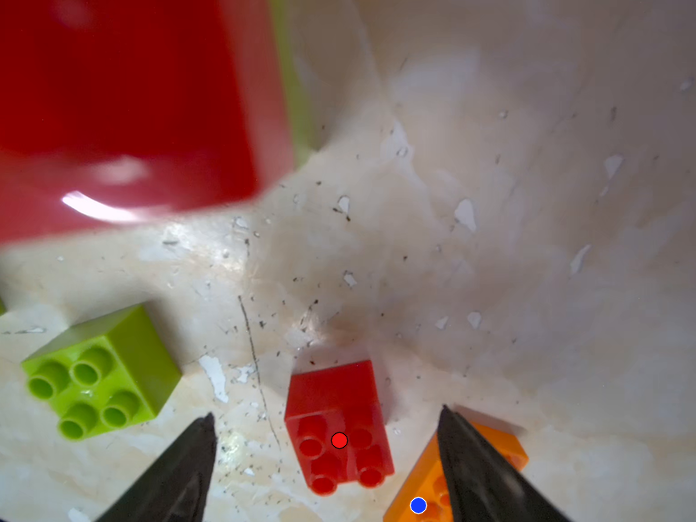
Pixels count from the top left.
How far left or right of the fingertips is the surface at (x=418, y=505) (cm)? 3.8cm right.
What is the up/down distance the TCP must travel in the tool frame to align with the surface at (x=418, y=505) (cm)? 5.1cm down.
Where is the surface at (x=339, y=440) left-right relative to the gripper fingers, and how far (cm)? 0.4cm right.
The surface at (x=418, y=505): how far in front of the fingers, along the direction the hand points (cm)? Roughly 0.7cm.
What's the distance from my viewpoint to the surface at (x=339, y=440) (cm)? Roughly 10.0cm.
